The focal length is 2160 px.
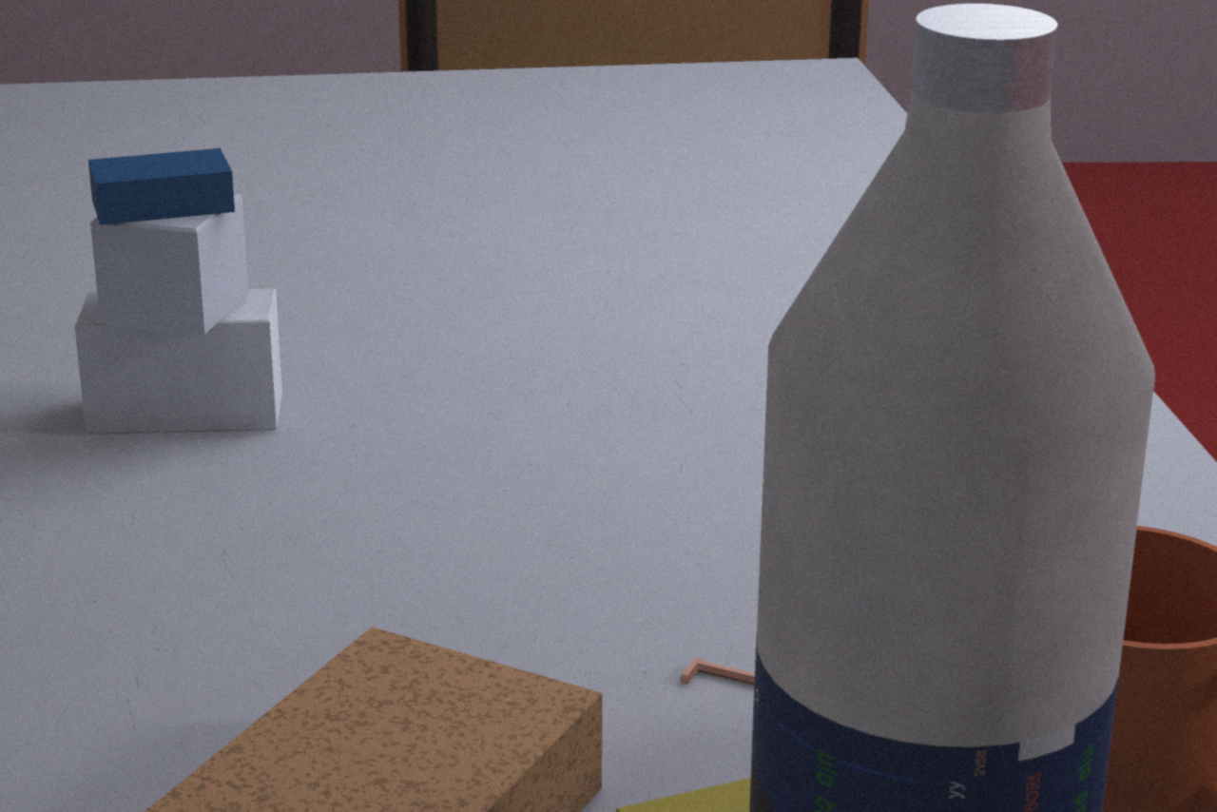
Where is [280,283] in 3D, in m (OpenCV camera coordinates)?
(-0.178, -0.066, 1.171)

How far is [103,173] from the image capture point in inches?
37.38

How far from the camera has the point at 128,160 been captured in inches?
38.05

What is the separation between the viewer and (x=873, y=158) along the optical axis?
137.7 cm

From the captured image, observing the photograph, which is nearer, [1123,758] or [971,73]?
[971,73]

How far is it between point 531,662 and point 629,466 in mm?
173

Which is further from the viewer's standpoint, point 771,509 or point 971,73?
point 771,509

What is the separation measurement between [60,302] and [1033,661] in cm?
77.3

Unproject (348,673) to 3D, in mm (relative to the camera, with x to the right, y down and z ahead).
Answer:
(-88, 91, 734)

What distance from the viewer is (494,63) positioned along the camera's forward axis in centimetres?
194.6

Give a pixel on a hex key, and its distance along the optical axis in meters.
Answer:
[716,671], 0.808 meters

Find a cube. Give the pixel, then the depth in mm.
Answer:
(170, 271), 952 mm

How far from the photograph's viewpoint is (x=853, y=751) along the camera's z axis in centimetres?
49.9

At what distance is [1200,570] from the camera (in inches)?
29.35

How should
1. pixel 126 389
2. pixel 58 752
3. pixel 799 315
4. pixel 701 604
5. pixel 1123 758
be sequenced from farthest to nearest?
pixel 126 389, pixel 701 604, pixel 58 752, pixel 1123 758, pixel 799 315

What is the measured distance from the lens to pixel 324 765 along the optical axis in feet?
2.24

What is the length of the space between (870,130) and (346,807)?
0.86 meters

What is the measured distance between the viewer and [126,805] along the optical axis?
73.2 cm

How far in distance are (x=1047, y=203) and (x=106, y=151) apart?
1010 mm
